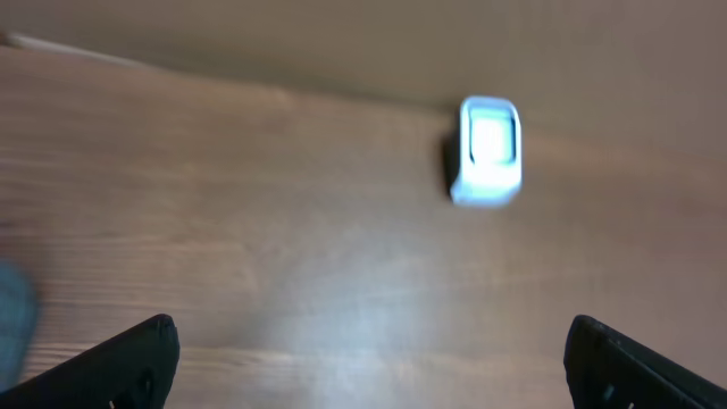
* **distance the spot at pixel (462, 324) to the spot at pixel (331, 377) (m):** 0.179
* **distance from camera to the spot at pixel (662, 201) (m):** 0.641
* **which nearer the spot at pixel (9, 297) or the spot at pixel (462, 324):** spot at pixel (9, 297)
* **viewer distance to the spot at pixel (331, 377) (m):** 0.417
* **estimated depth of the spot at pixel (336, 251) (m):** 0.481
